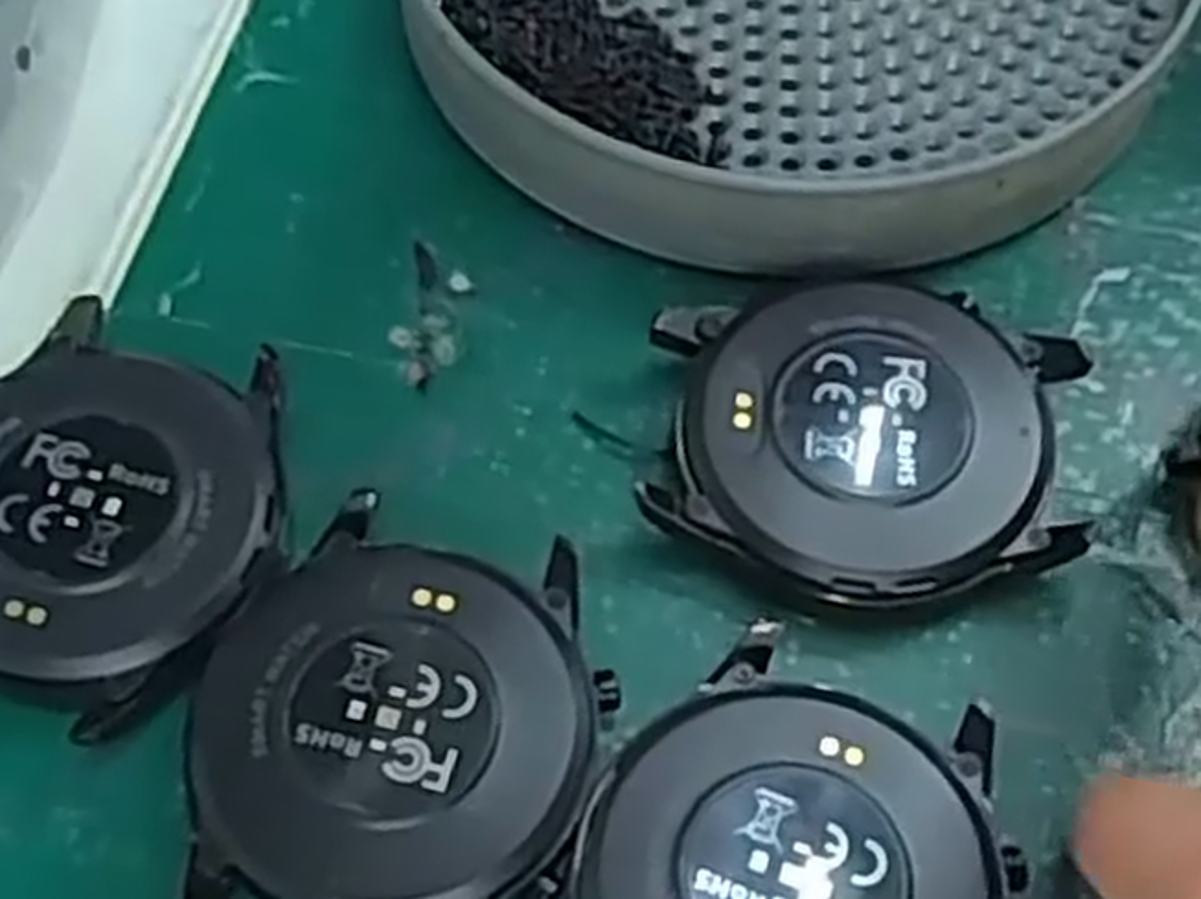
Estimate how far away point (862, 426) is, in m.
0.174
